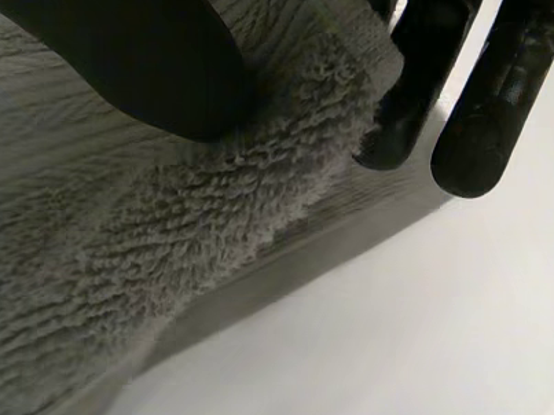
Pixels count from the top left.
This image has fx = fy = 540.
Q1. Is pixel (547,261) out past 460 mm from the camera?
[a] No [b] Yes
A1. [a] No

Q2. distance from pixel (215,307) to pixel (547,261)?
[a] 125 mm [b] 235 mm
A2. [b] 235 mm

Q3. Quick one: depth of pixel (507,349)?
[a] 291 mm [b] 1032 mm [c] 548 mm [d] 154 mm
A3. [a] 291 mm

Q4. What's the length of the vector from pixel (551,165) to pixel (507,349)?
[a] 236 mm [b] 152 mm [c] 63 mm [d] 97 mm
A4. [b] 152 mm

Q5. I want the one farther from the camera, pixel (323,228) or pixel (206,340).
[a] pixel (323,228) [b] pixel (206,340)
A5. [a] pixel (323,228)

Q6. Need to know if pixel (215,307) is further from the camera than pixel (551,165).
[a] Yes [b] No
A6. [b] No

